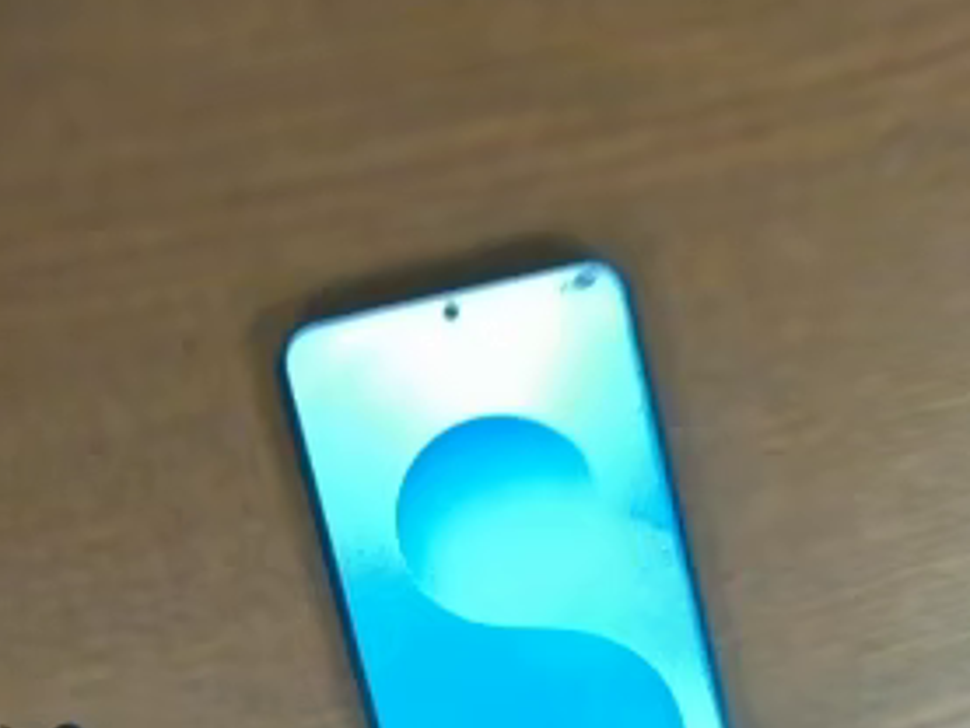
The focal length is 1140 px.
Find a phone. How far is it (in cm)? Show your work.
Location: (470, 397)
Edges: (358, 678), (695, 597)
Span in pixels = sqrt((695 - 358)^2 + (678 - 597)^2) = 347 px
Real span ≈ 7.4 cm
Depth = focal length * real span / span in pixels = 1140 * 7.4 / 347 = 24.3 cm
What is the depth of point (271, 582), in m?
0.247
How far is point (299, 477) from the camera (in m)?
0.246
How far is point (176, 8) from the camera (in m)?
0.237
